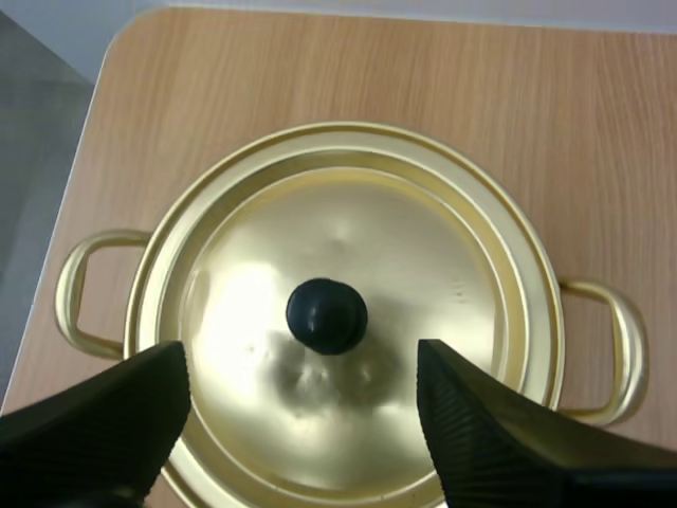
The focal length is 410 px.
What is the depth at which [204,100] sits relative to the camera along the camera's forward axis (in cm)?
26.7

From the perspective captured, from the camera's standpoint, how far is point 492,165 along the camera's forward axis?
24.0cm

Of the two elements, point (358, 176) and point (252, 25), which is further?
point (252, 25)

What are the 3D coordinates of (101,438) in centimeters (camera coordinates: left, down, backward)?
(4.7, 3.5, -7.8)

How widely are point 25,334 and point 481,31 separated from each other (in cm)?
33.7

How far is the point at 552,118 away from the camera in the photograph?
24.1cm

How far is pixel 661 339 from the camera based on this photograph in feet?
0.695

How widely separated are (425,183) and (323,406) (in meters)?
0.097

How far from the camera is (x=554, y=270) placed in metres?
0.224

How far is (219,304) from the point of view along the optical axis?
168 mm

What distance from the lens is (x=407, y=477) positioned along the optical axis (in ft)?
0.488

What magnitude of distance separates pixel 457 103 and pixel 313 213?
0.136m

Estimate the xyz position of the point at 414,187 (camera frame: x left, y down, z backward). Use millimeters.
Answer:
(-28, -27, -170)

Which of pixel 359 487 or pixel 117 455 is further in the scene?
pixel 359 487

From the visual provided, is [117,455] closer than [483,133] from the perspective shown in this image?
Yes

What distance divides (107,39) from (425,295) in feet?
1.154

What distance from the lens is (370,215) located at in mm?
169
